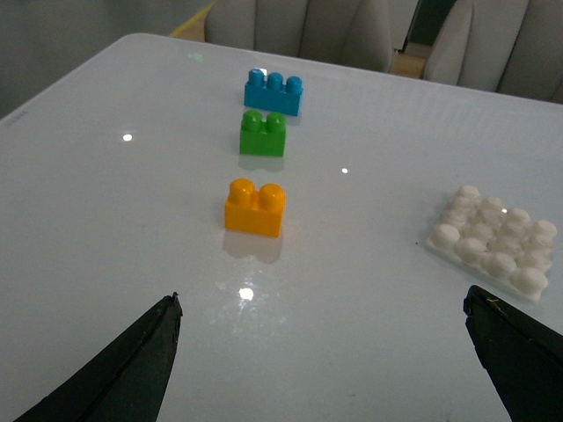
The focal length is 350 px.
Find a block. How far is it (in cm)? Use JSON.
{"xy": [252, 211], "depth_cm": 37.2}
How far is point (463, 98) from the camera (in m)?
0.733
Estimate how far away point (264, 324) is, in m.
0.325
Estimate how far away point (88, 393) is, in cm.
6.4
